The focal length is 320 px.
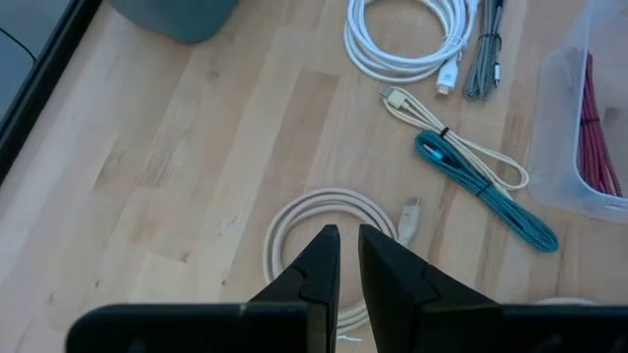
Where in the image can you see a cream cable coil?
(329, 221)

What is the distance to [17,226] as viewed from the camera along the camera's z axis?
35.8cm

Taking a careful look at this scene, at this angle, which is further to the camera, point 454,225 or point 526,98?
point 526,98

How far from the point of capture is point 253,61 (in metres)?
0.384

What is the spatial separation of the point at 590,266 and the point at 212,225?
0.373m

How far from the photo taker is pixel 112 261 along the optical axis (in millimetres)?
338

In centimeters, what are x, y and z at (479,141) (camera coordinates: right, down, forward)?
(17.2, -4.0, 33.5)

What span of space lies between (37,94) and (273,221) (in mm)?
339

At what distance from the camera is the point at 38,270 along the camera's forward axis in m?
0.342

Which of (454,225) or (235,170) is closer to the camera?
(454,225)

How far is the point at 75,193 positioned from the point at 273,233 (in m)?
0.241

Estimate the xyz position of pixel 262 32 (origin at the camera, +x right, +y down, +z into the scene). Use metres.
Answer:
(-0.067, -0.183, 0.393)

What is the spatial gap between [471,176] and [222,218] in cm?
26.0

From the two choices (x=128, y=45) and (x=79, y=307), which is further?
(x=128, y=45)

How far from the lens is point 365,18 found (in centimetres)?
38.5

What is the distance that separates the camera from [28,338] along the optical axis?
325mm

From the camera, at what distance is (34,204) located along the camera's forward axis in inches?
14.27

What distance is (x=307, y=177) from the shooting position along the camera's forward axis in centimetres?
34.1
